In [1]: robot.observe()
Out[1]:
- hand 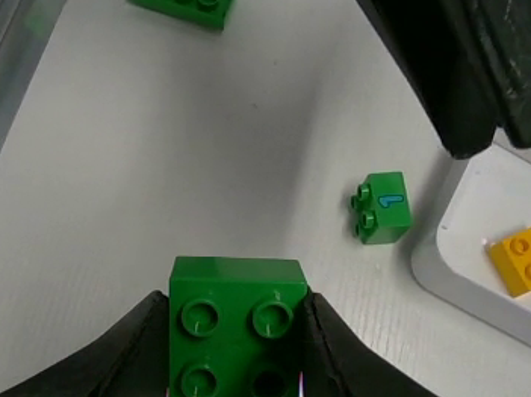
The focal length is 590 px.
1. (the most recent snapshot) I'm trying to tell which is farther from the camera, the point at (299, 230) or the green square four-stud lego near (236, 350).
point at (299, 230)
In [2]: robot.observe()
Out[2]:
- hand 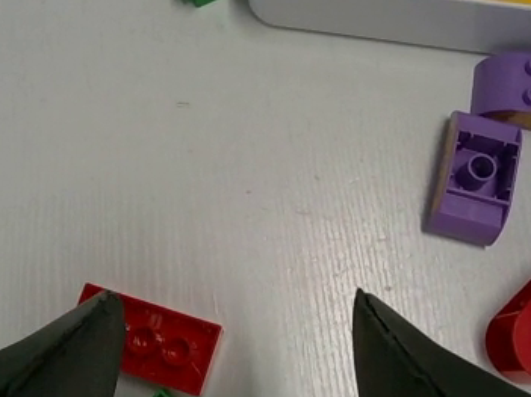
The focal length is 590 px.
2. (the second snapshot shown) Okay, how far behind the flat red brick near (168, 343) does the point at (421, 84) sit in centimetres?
6.1
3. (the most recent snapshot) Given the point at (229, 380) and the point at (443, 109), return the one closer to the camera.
point at (229, 380)
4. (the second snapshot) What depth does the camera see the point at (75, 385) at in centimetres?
11.0
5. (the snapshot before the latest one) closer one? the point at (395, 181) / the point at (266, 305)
point at (266, 305)
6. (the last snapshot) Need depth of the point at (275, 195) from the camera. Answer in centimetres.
29.6
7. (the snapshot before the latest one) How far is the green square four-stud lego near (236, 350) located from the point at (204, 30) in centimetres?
28.8
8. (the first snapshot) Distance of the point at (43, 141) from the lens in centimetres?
34.6
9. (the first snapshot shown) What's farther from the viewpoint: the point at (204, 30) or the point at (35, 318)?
point at (204, 30)
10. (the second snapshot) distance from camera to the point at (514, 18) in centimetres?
28.5
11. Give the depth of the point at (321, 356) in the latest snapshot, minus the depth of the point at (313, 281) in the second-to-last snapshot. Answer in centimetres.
-5.7
